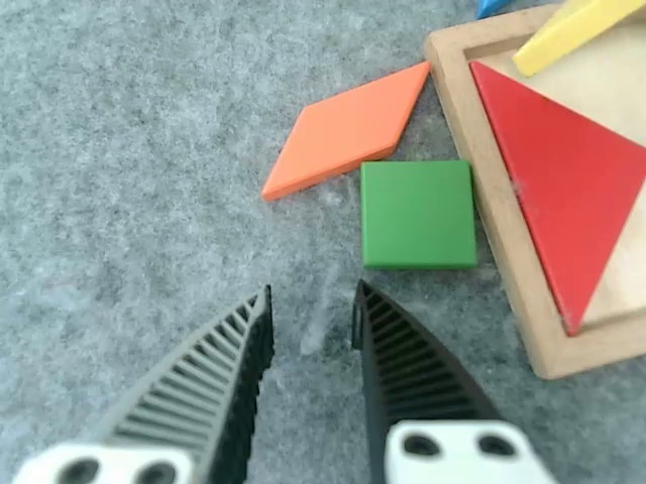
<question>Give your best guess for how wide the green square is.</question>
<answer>1.4 inches.</answer>
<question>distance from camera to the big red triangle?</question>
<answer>5.8 inches.</answer>
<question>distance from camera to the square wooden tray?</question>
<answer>5.8 inches.</answer>
